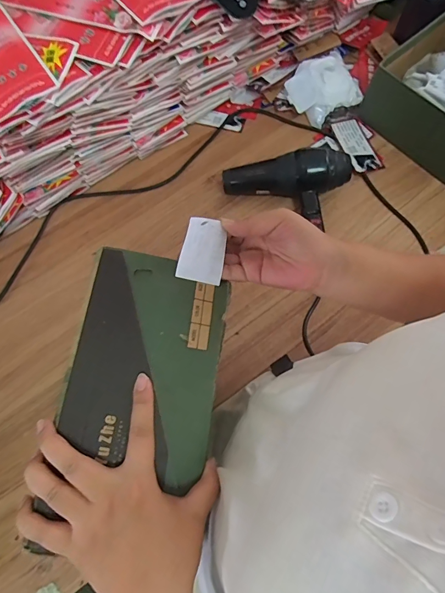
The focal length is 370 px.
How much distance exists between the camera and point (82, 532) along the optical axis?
26.2 cm

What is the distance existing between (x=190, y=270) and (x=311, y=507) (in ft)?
0.76

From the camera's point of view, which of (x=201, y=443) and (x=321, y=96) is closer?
(x=201, y=443)

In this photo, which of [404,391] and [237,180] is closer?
[404,391]

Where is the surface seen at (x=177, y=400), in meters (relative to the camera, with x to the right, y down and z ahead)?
(-0.040, 0.092, 0.331)

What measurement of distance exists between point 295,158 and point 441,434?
1.965 feet

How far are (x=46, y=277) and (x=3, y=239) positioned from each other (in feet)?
0.42

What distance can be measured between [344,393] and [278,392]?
0.328ft

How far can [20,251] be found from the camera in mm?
731

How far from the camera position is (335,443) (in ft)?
0.69

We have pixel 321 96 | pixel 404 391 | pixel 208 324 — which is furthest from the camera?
pixel 321 96

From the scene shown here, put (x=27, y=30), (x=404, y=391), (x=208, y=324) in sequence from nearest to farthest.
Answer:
1. (x=404, y=391)
2. (x=208, y=324)
3. (x=27, y=30)

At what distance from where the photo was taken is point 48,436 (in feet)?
0.94

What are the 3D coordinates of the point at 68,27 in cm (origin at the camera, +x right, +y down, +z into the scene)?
(-25.4, -44.3, 61.5)

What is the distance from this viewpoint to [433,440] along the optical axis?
0.586ft

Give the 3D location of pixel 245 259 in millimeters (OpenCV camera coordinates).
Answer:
(24, -37, 381)

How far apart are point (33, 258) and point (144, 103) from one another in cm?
36.6

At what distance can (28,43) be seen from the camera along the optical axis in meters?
0.61

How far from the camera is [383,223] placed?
734mm

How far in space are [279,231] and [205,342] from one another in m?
0.12

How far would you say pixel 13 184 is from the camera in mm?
670

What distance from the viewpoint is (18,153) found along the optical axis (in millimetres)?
628

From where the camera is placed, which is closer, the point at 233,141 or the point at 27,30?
the point at 27,30
